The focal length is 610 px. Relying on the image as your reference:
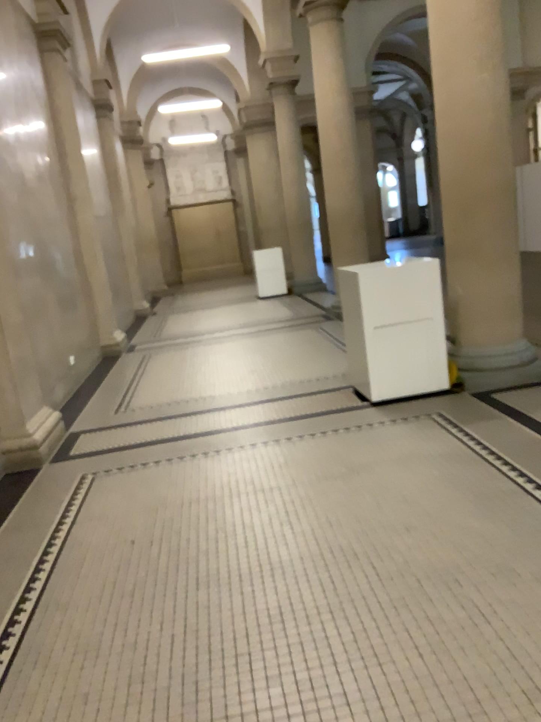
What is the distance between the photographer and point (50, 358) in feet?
16.4

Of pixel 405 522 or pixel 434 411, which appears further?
pixel 434 411

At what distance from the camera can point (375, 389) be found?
447 centimetres

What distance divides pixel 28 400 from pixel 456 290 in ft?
10.7

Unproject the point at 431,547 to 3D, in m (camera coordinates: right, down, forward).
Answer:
(0.66, 0.77, 2.50)

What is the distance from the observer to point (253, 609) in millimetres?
2266

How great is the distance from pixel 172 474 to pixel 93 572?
1048 millimetres

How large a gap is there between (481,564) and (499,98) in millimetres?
3320

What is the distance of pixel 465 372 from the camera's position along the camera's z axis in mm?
4668

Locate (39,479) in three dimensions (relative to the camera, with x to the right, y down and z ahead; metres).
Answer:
(-1.50, 0.78, 3.94)

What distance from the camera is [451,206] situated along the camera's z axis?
4414 mm

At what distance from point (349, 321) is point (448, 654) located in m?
2.92

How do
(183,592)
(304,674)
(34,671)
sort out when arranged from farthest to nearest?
(183,592) > (34,671) > (304,674)

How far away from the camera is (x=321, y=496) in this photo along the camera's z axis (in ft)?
10.2

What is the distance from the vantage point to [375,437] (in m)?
3.86

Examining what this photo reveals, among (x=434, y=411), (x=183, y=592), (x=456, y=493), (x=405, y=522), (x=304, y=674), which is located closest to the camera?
(x=304, y=674)

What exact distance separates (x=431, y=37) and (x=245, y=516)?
3.53 metres

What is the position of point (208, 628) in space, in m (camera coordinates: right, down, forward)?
(-0.23, 0.97, 2.19)

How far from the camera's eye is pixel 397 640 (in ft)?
6.54

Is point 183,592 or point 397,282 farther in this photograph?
point 397,282

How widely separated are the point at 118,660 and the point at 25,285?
10.8 feet

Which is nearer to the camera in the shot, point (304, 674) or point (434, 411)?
point (304, 674)

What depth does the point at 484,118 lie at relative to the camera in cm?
424
